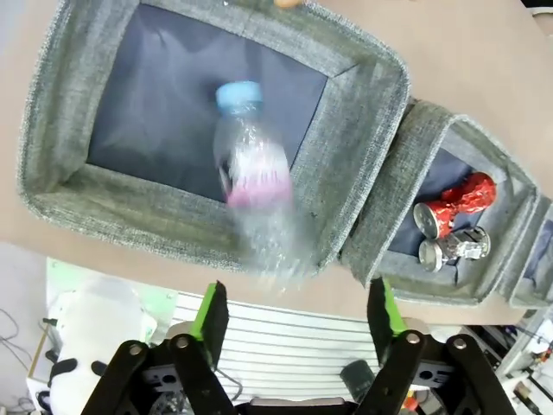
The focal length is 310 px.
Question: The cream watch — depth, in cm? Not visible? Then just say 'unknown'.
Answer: unknown

Question: Taking 46 centimetres as the threshold, is the bottle beyond it from the camera? Reply YES or NO. Not visible? Then just say 'unknown'.
Answer: NO

